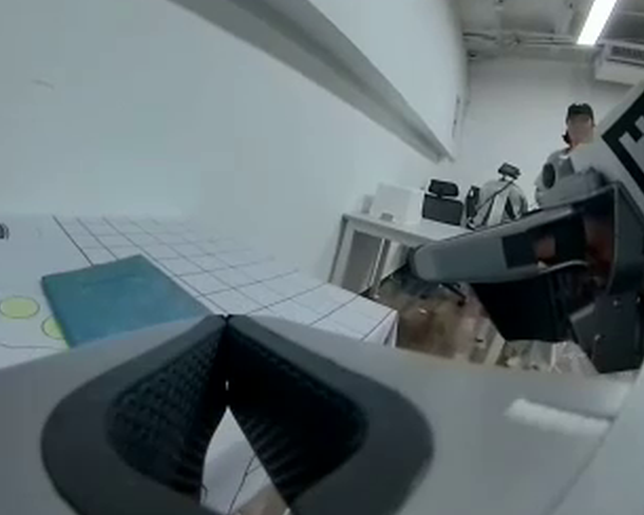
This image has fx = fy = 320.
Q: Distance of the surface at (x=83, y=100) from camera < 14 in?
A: No.
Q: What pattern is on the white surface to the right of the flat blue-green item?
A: A grid of dark lines
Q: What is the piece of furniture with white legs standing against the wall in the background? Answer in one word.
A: Desk
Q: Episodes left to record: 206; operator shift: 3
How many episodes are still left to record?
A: There are 206 episodes left to record.
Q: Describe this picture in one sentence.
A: A gripper with dark ribbed fingers is held near a white surface with a flat blue-green item on it, in a white-walled room with a desk, office chairs and a person in the background.
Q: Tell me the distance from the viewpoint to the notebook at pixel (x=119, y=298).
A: 13.1 in.
